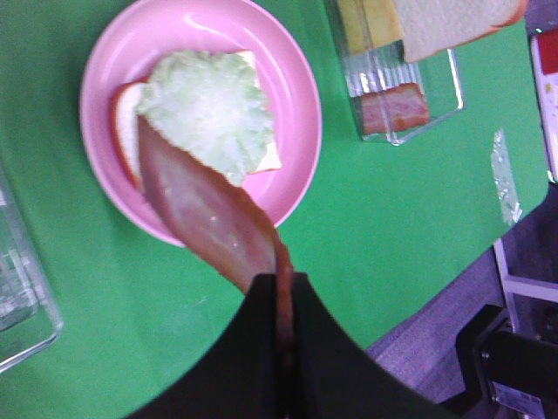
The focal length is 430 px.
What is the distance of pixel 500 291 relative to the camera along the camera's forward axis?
7.259 feet

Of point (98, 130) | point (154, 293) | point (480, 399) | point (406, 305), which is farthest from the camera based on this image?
point (480, 399)

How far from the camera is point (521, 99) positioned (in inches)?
26.68

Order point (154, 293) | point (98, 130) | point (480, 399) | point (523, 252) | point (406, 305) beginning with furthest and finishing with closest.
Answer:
1. point (523, 252)
2. point (480, 399)
3. point (406, 305)
4. point (154, 293)
5. point (98, 130)

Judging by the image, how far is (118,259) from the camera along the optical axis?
33.2 centimetres

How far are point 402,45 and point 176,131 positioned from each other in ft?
1.041

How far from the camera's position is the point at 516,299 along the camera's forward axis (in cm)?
230.2

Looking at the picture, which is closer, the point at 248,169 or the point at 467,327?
the point at 248,169

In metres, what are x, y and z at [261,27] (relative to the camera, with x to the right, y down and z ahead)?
(-0.013, -0.143, 0.379)

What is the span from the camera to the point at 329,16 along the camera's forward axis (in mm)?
449

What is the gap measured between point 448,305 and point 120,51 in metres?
1.968

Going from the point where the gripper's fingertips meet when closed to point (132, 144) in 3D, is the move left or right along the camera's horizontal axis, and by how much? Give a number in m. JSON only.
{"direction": "left", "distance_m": 0.105}

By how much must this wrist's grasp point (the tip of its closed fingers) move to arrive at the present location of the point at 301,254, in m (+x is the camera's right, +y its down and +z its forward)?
(0.024, 0.033, 0.314)

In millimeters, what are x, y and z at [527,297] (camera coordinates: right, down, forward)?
(1353, 578, 2355)

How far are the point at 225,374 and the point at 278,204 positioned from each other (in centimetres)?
31.9

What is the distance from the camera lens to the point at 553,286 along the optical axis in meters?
2.131

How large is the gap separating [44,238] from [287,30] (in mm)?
282

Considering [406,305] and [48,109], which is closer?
[48,109]

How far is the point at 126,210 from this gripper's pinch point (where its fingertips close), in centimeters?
21.0

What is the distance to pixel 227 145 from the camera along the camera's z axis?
1.159 ft

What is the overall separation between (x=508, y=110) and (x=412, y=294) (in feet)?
1.085

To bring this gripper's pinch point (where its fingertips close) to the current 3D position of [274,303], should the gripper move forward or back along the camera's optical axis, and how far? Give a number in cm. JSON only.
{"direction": "back", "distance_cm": 2.2}

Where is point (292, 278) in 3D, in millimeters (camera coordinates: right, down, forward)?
(4, 23, 112)

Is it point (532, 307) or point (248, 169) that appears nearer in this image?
point (248, 169)

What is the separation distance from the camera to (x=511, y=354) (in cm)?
56.0

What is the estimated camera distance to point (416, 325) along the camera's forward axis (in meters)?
1.832

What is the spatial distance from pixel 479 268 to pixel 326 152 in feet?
6.350
